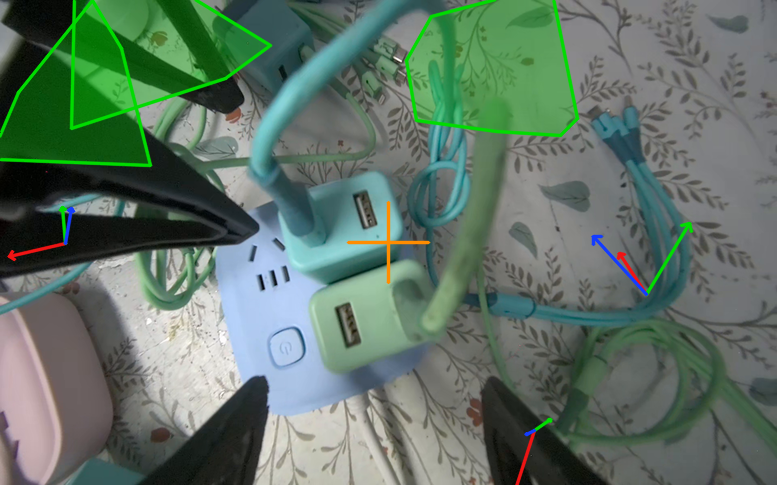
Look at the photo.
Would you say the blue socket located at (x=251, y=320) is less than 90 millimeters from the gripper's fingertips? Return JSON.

{"result": true}

